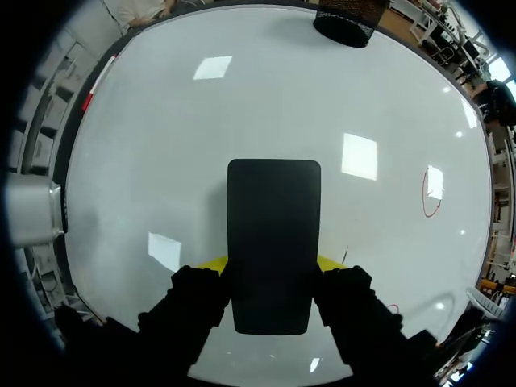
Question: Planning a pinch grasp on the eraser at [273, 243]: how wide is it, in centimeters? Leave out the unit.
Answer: 5.1

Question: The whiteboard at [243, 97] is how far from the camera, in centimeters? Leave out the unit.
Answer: 16.2

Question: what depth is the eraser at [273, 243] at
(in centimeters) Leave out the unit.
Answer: 9.2

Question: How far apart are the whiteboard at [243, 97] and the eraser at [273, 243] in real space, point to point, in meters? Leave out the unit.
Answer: 0.153

